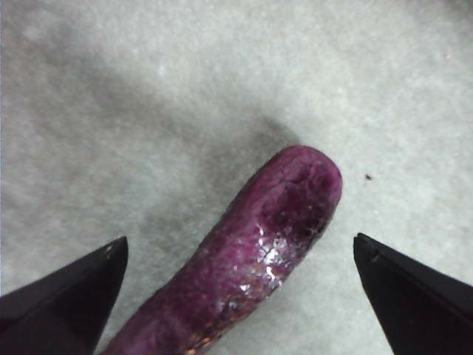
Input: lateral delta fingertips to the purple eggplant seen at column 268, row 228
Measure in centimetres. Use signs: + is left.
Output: -1
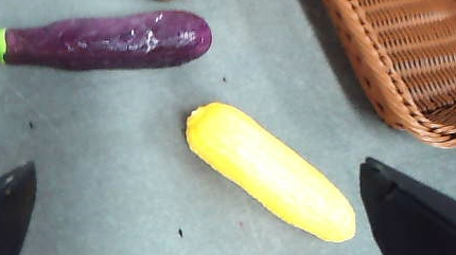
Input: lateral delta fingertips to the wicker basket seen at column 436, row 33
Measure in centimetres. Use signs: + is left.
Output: -22
